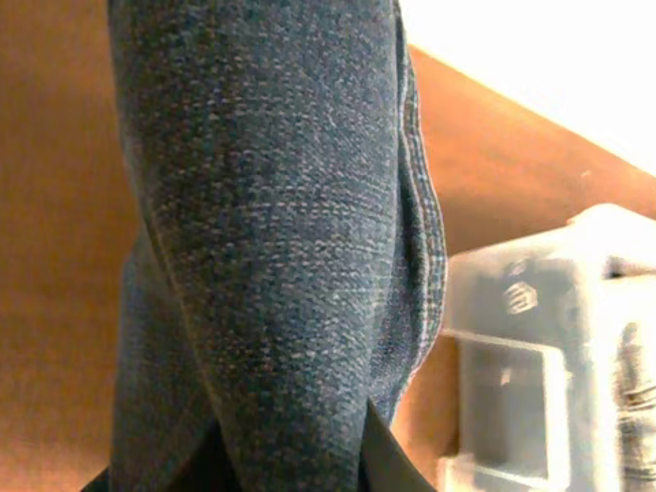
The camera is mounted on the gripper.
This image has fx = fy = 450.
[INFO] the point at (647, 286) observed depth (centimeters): 40.0
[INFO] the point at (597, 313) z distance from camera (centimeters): 29.3
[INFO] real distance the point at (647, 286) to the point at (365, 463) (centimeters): 43.5
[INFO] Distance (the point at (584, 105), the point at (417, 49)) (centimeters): 24.5
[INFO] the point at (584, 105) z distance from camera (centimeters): 53.5
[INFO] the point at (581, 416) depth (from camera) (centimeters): 28.9
